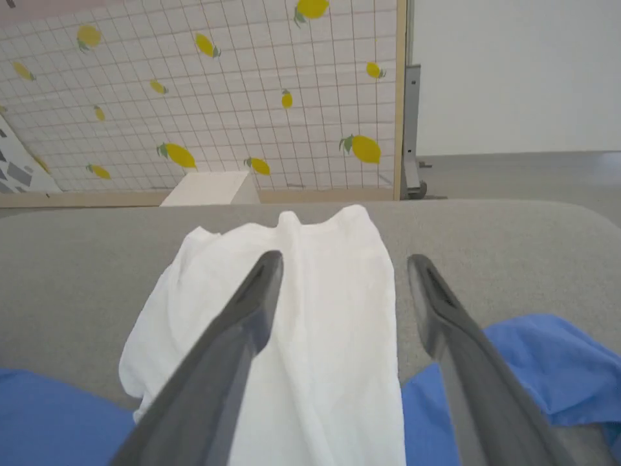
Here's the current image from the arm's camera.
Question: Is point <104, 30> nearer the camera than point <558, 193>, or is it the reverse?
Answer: point <104, 30>

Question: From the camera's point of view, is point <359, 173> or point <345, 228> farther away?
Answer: point <359, 173>

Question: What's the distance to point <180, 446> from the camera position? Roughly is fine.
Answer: 5 centimetres

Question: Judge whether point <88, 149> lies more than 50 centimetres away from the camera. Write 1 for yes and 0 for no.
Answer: 1

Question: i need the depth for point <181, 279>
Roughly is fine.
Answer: 37 centimetres

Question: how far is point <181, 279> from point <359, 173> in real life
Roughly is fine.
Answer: 71 centimetres

